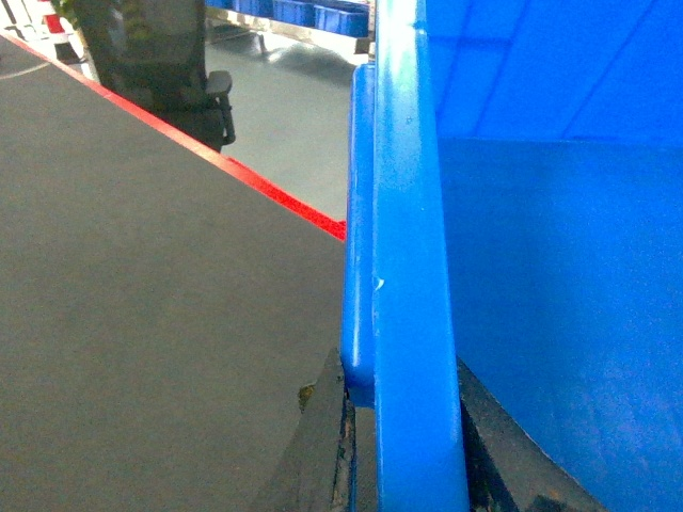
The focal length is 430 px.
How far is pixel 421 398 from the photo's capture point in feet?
0.241

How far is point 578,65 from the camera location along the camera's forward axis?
0.821 ft

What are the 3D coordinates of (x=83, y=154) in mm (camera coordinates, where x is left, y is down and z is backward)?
(507, -213, -817)

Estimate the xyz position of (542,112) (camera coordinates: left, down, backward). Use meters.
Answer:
(-0.127, -0.102, -0.285)

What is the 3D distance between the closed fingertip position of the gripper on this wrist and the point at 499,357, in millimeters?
165

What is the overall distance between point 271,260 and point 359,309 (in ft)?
1.582

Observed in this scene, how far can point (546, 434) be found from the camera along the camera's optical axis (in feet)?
0.743

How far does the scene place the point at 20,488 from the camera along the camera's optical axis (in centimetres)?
33.3

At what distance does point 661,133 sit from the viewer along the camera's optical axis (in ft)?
0.969

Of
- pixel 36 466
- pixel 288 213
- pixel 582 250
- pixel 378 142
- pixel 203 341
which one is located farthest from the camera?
pixel 288 213

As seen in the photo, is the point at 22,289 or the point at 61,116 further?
the point at 61,116

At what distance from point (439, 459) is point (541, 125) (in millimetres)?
287

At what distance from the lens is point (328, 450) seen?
0.076 metres

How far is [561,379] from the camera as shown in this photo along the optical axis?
23.9 centimetres

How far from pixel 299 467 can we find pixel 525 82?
0.265 m

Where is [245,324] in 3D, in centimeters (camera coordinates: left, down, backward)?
(11.5, 6.5, -47.5)

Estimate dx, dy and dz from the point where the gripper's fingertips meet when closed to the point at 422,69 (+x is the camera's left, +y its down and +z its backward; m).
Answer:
(-0.011, -0.078, -0.022)

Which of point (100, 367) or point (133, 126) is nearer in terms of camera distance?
point (100, 367)

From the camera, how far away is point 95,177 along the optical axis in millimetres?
747

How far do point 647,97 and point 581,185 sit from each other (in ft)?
0.206

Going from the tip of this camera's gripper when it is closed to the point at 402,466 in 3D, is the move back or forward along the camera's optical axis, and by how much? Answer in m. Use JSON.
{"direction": "back", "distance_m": 0.033}

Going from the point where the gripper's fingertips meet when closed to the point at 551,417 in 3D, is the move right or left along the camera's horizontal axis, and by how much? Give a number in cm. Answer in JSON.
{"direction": "right", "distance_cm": 9.8}

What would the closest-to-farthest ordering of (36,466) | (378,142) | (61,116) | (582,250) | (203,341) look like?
(378,142) → (582,250) → (36,466) → (203,341) → (61,116)

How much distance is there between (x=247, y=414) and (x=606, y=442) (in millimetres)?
282

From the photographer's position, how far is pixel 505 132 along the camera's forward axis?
0.992 ft

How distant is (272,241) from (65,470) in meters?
0.341

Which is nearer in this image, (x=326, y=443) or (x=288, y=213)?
(x=326, y=443)
